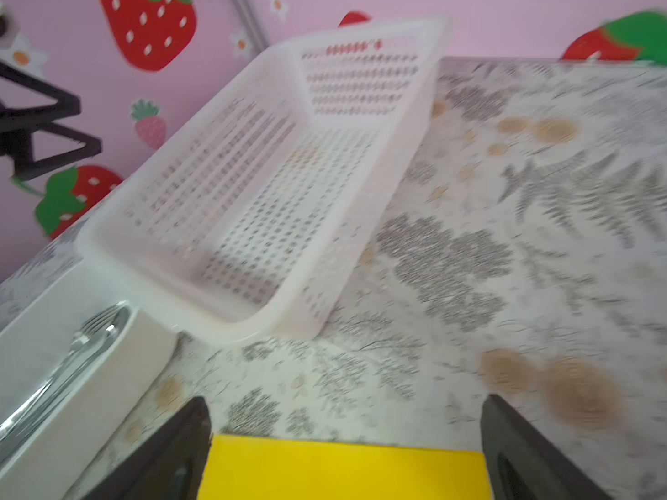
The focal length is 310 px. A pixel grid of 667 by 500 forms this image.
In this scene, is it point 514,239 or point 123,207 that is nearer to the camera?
point 514,239

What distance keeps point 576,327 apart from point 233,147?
38.8 centimetres

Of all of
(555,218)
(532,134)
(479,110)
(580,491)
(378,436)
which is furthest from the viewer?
(479,110)

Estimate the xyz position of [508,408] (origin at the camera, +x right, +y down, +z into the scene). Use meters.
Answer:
(0.049, 0.041, 0.084)

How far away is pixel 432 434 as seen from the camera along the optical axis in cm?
19.8

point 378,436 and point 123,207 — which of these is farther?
point 123,207

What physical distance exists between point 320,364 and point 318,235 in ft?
0.370

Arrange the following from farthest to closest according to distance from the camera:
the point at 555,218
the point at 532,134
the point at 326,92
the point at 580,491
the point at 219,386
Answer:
1. the point at 326,92
2. the point at 532,134
3. the point at 219,386
4. the point at 555,218
5. the point at 580,491

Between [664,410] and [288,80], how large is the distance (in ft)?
1.569

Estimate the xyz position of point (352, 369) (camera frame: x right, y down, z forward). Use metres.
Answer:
(0.015, 0.086, 0.239)

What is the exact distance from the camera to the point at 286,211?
0.376 meters

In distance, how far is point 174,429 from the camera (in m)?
0.082

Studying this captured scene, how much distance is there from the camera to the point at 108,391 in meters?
0.275

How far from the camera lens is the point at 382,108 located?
0.388 m

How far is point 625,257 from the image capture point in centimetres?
21.3

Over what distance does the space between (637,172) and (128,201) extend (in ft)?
1.536

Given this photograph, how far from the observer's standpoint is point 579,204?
0.247 metres

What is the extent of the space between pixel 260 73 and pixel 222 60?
1.300 feet

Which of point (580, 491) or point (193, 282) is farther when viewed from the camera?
point (193, 282)

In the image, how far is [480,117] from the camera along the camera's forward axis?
0.350m

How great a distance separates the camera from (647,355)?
17.9cm

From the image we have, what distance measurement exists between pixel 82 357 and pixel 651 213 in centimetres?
55.5

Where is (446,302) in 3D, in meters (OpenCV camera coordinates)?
(0.090, 0.038, 0.242)
